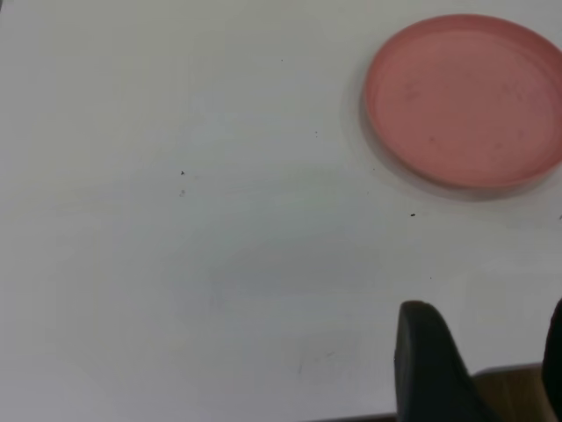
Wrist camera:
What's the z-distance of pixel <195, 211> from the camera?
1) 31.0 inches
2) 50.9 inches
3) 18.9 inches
3
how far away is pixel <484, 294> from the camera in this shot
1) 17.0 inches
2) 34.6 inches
1
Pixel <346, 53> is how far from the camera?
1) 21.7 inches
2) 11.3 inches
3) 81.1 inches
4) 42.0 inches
1
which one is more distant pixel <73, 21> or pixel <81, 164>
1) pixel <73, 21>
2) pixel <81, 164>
1
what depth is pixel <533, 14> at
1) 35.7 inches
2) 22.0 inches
2
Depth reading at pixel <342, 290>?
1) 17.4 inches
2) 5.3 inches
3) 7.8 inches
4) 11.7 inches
1
